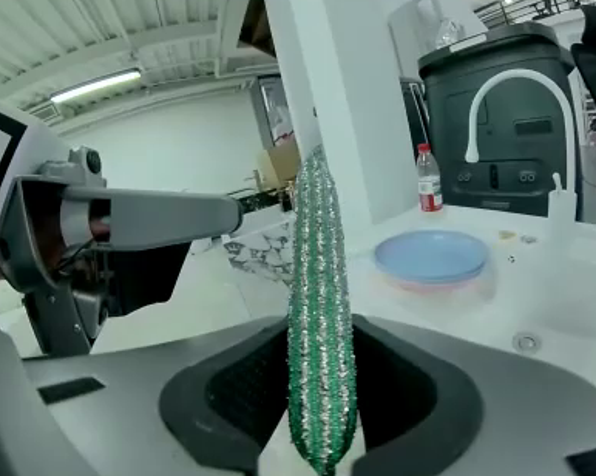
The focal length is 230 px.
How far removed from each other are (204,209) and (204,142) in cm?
385.0

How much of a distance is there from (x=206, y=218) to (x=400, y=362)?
0.117 m

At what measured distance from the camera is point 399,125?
2.227 ft

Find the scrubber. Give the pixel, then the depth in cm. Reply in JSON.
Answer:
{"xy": [320, 316], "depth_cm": 8.0}

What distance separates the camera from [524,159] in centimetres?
51.9

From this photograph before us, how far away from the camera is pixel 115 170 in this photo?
3.088 m

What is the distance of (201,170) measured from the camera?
3.481m

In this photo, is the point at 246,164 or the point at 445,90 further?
the point at 246,164

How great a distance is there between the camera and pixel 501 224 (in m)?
0.453

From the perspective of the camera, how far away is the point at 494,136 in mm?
570

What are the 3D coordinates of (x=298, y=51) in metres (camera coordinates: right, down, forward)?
(-0.021, -1.254, 1.279)

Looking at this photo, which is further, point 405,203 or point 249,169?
point 249,169

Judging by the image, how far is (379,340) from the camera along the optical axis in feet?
0.266

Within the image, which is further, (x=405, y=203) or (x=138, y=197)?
(x=405, y=203)

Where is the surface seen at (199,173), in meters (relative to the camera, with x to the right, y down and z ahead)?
(-1.569, -0.976, 3.485)

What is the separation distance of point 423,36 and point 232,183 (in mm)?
3240

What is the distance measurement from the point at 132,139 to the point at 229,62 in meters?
1.922

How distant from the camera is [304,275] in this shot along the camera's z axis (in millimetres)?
89
